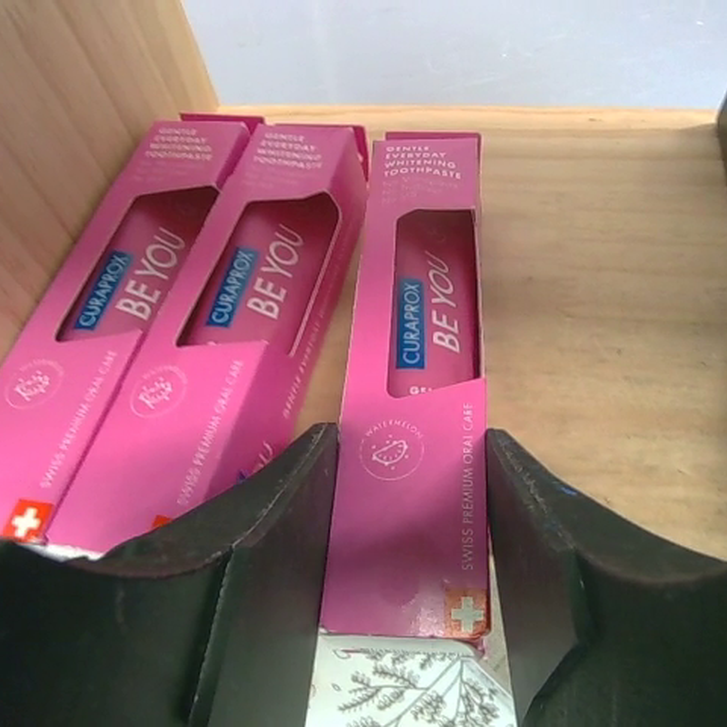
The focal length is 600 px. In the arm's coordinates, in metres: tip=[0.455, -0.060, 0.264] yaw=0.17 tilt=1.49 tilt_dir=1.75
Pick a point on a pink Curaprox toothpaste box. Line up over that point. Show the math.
Pink Curaprox toothpaste box: at (408, 530)
Going straight down, the gripper lands at: (409, 440)
Error right in the picture ≈ 0.001 m
Error up in the picture ≈ -0.025 m
Picture right, in the arm's axes = (cos(yaw), sin(yaw)) = (cos(0.17), sin(0.17)) = (0.986, 0.169)
Picture up, in the arm's axes = (-sin(yaw), cos(yaw)) = (-0.169, 0.986)
Move = error right * picture right + error up * picture up = 0.001 * (0.986, 0.169) + (-0.025) * (-0.169, 0.986) = (0.005, -0.024) m
Goal = tip + move = (0.455, -0.060) + (0.005, -0.024) = (0.460, -0.084) m
Length of the move = sqrt(0.005^2 + (-0.024)^2) = 0.025 m
Lined up already (within 0.02 m)? 0.025 >= 0.02, so no
